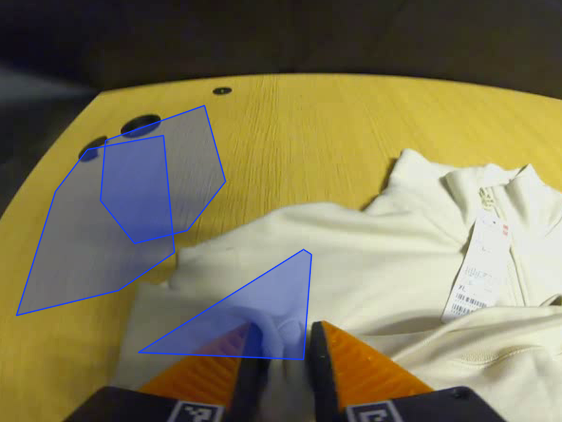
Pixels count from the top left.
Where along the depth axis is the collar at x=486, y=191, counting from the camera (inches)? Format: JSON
{"value_in": 9.4}
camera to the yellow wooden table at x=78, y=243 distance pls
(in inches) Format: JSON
{"value_in": 9.5}
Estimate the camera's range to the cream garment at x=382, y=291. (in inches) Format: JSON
{"value_in": 7.4}
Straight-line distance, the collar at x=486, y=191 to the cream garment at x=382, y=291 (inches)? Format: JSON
{"value_in": 6.2}
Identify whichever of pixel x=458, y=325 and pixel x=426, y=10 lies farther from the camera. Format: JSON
{"value": "pixel x=426, y=10"}
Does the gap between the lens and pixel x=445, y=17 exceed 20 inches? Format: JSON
{"value": false}
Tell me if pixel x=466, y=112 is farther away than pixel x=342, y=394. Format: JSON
{"value": true}
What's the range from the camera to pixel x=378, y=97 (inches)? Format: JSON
{"value_in": 14.5}
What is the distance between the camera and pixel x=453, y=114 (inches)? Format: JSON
{"value_in": 13.4}
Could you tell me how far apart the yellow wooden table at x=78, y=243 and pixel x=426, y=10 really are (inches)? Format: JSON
{"value_in": 19.1}
